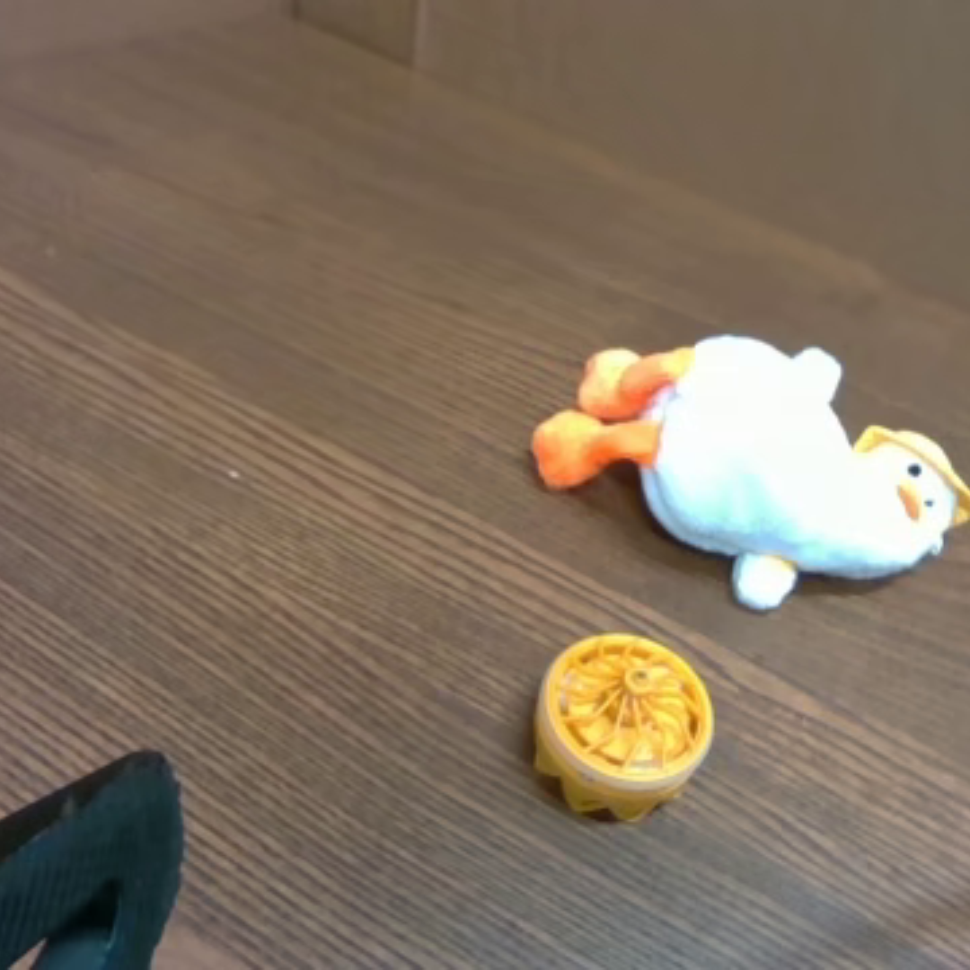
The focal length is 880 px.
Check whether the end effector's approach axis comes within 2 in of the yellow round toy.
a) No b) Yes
a
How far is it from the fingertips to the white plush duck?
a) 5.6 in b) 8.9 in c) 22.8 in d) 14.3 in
b
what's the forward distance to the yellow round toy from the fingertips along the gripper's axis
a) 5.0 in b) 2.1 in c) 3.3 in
a
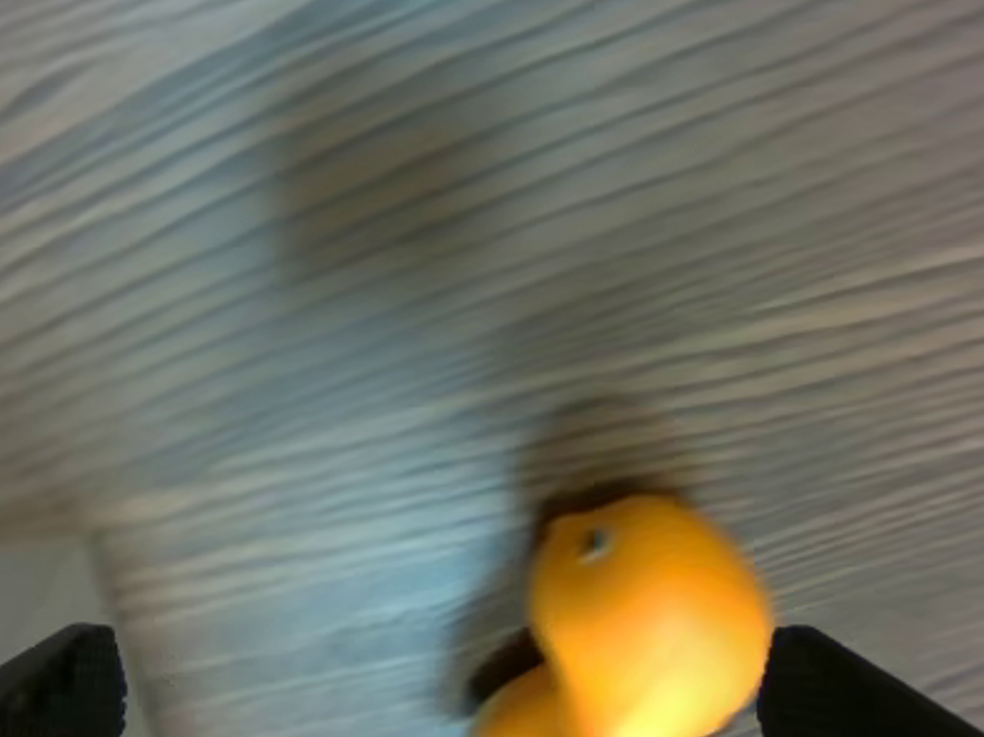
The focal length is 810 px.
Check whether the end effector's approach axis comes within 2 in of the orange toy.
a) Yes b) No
b
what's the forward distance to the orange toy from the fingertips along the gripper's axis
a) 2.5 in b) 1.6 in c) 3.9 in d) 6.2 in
c
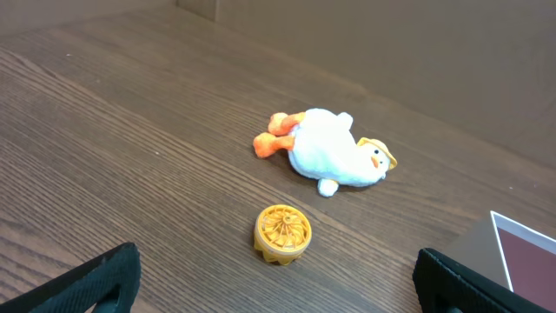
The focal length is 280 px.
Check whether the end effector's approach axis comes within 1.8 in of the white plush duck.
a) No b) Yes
a
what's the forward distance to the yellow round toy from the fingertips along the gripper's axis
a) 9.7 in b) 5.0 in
b
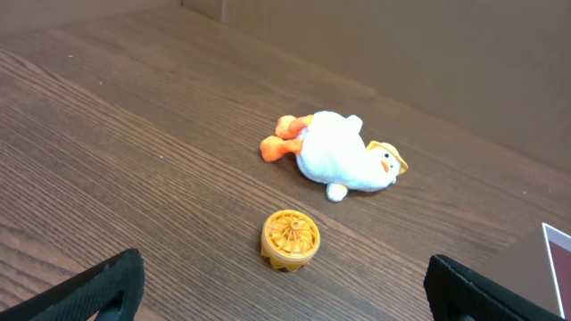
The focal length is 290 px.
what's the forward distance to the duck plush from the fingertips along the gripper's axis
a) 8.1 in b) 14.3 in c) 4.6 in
a
